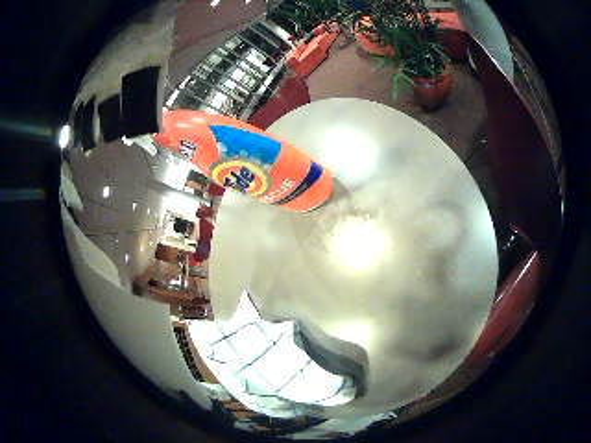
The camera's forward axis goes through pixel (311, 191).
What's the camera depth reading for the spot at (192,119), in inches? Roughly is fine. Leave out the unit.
3
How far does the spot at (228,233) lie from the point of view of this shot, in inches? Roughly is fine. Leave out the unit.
18
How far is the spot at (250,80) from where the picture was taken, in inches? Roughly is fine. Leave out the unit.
137
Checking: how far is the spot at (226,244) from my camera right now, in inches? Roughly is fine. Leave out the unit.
17
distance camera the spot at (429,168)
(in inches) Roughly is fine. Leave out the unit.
5
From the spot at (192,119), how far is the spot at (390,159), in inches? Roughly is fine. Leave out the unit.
8
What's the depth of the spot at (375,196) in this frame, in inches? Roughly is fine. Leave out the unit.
6
